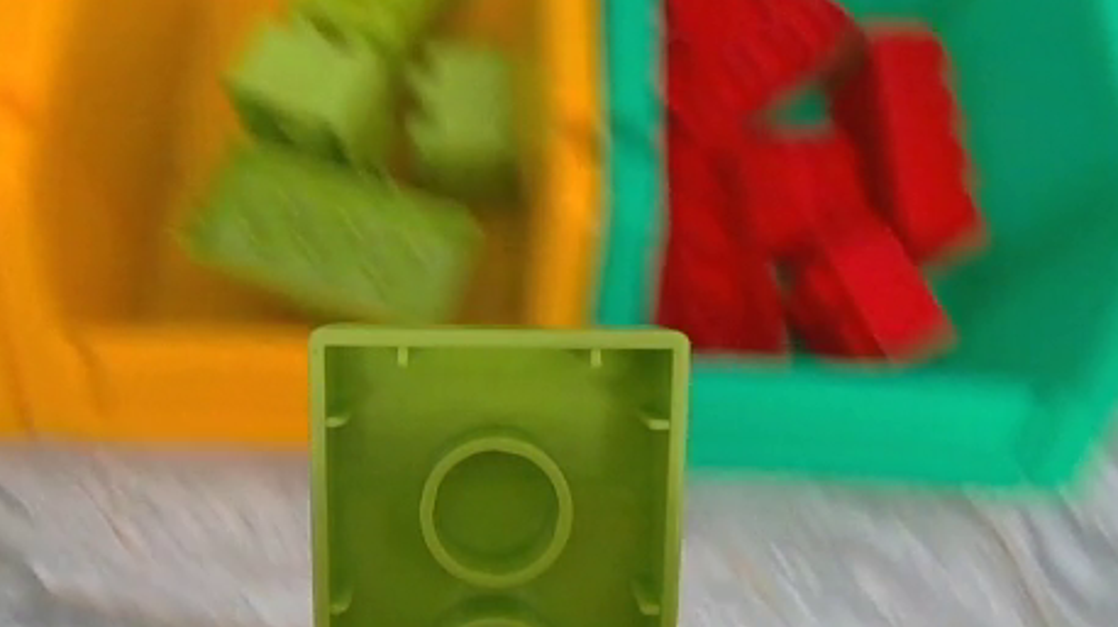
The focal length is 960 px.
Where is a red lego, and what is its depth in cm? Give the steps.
Location: (862, 306)
Edges: (802, 339), (921, 272)
Span in the image = sqrt((921 - 802)^2 + (339 - 272)^2) = 137 px
True span: about 3.2 cm
Depth = focal length * true span / span in the image = 960 * 3.2 / 137 = 22.4 cm
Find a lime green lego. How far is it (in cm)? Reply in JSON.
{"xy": [494, 464], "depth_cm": 8.0}
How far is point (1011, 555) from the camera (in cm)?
24.7
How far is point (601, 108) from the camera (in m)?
0.193
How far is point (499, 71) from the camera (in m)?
0.248
